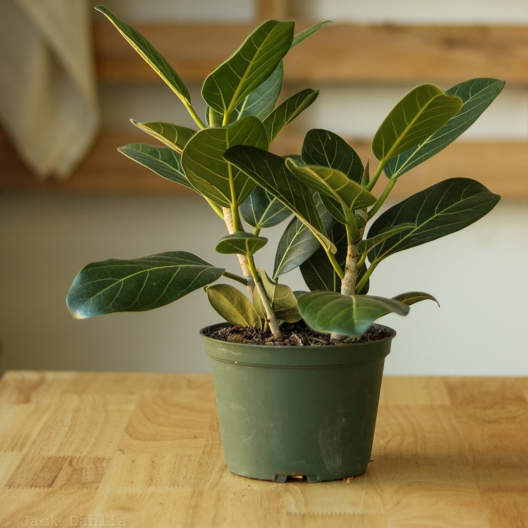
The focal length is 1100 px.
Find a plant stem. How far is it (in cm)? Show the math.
Pixel: (241, 257)
Endpoints: (225, 208), (251, 296)
Apparent span = sqrt((251 - 225)^2 + (296 - 208)^2) = 92 px
Actual span ≈ 7.5 cm
Depth = focal length * actual span / apparent span = 1100 * 7.5 / 92 = 89.7 cm
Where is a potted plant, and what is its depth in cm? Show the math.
Pixel: (325, 235)
Endpoints: (282, 479), (304, 31)
Apparent span = sqrt((304 - 282)^2 + (479 - 31)^2) = 449 px
Actual span ≈ 34.9 cm
Depth = focal length * actual span / apparent span = 1100 * 34.9 / 449 = 85.5 cm
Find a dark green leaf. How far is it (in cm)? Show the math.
Pixel: (137, 282)
Endpoints: (67, 298), (223, 269)
Apparent span = sqrt((223 - 67)^2 + (298 - 269)^2) = 159 px
Actual span ≈ 11.8 cm
Depth = focal length * actual span / apparent span = 1100 * 11.8 / 159 = 81.6 cm
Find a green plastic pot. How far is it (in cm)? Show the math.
Pixel: (297, 407)
Endpoints: (218, 407), (376, 405)
Apparent span = sqrt((376 - 218)^2 + (407 - 405)^2) = 158 px
Actual span ≈ 12.4 cm
Depth = focal length * actual span / apparent span = 1100 * 12.4 / 158 = 86.3 cm
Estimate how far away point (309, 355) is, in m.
0.842
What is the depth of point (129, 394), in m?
1.118
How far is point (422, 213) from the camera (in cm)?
87.8
